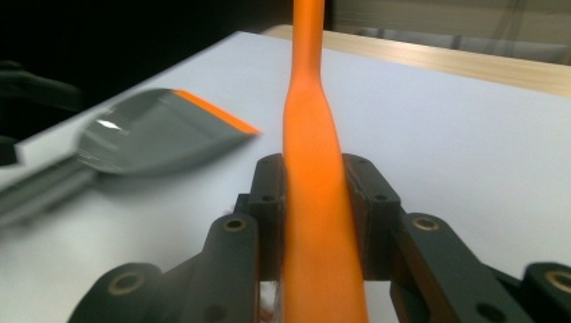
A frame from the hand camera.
[INFO] lens-to-pixel [92, 129] distance: 0.317 m.
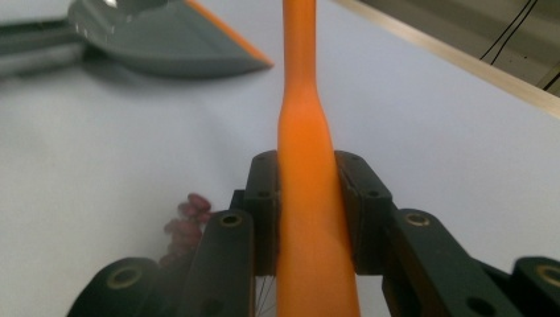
[INFO] lens-to-pixel [431, 35] distance: 1.287 m.
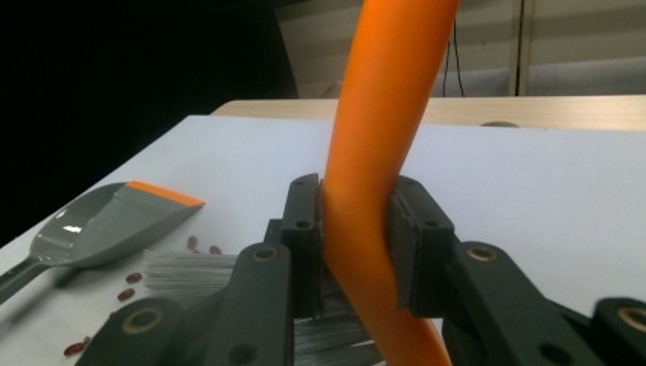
[INFO] lens-to-brush at [358, 244] distance: 0.088 m.
